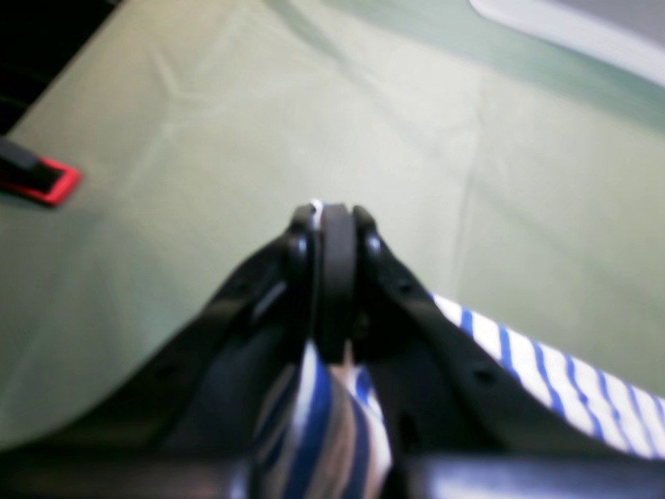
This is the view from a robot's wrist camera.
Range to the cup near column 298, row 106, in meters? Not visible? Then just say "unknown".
unknown
At which pixel can you see a desk, and how far away, in meters? Not visible? Then just say "unknown".
column 302, row 124, 0.311 meters
